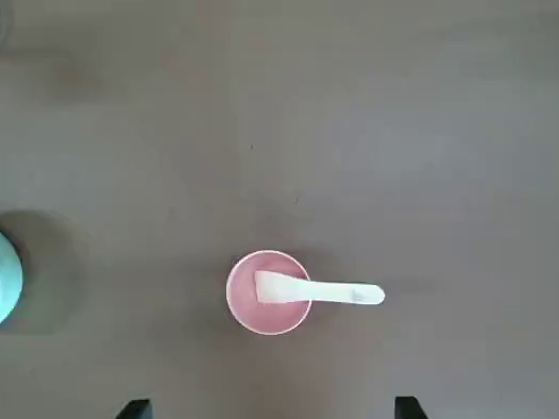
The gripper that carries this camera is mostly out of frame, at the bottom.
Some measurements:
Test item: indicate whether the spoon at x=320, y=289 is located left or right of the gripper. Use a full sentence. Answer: The side of the gripper that the spoon at x=320, y=289 is on is the right.
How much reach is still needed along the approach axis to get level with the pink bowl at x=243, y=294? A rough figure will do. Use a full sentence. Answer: The forward distance from the fingertips along the tool axis to the pink bowl at x=243, y=294 is 44 cm.
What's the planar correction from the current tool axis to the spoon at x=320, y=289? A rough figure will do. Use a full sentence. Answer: Aligning the claw with the spoon at x=320, y=289 in the gripper's own frame takes 3 cm right and 3 cm down.
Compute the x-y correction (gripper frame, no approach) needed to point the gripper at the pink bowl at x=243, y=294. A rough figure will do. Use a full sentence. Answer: Aligning the claw with the pink bowl at x=243, y=294 in the gripper's own frame takes 7 cm left and 5 cm down.
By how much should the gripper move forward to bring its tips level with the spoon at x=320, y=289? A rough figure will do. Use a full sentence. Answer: Along where the gripper points, the separation between its tips and the spoon at x=320, y=289 is 39 cm.
